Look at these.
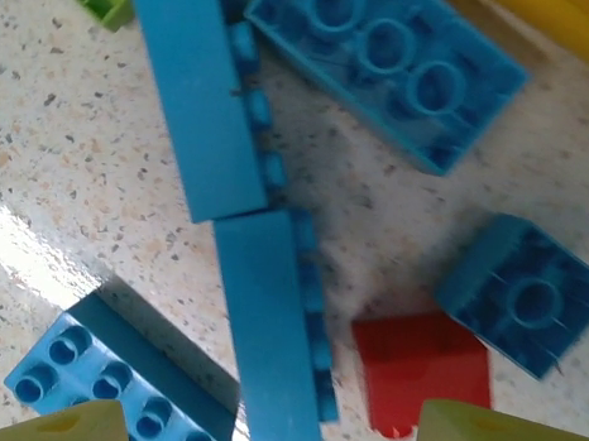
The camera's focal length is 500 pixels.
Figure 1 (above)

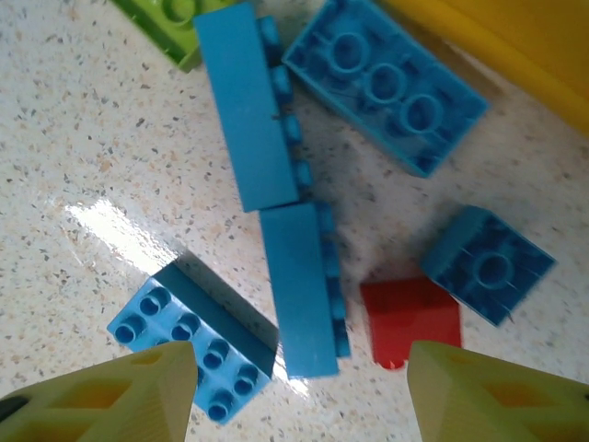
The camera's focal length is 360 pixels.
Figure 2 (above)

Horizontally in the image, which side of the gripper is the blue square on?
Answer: Right
